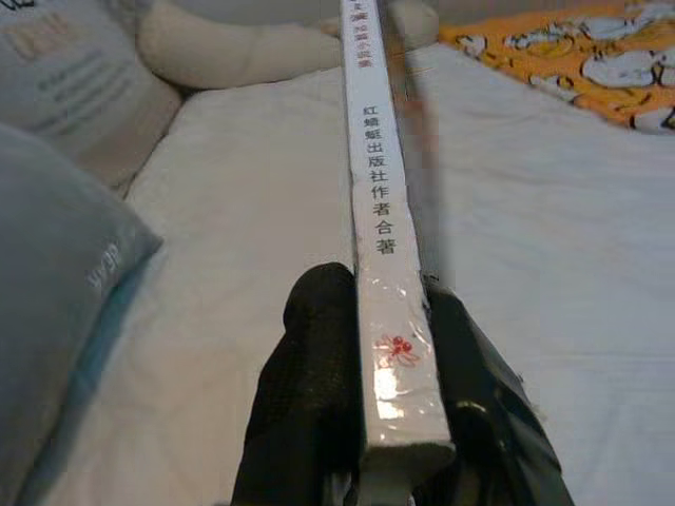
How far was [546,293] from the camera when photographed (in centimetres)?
38.9

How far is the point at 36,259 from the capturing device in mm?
354

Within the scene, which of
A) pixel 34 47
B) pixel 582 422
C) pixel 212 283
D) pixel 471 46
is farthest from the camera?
pixel 471 46

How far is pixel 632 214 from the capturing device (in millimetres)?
459

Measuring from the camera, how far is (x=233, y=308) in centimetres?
42.3

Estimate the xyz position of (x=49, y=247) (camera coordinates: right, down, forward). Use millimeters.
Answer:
(-251, -6, 370)

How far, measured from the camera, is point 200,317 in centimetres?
41.9

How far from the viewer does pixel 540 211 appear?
48.9 centimetres

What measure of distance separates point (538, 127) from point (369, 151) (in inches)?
25.87

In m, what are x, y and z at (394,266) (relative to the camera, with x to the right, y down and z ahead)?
(0.009, 0.002, 0.074)

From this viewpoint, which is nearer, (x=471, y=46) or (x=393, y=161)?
(x=393, y=161)

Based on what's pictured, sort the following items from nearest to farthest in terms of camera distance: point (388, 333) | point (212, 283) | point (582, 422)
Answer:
1. point (388, 333)
2. point (582, 422)
3. point (212, 283)

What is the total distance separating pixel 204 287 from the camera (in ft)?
1.510

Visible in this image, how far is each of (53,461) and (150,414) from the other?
0.232 ft

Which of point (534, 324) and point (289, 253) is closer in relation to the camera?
point (534, 324)

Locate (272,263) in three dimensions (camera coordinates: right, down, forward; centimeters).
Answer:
(-7.5, 1.0, 47.7)

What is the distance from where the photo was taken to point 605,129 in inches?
24.31

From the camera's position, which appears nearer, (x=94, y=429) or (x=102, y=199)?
(x=94, y=429)

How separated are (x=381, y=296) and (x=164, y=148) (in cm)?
86.5

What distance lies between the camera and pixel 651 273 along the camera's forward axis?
1.283ft

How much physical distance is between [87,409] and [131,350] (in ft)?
0.204

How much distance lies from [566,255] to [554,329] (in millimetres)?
102

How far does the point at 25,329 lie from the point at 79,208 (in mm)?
154
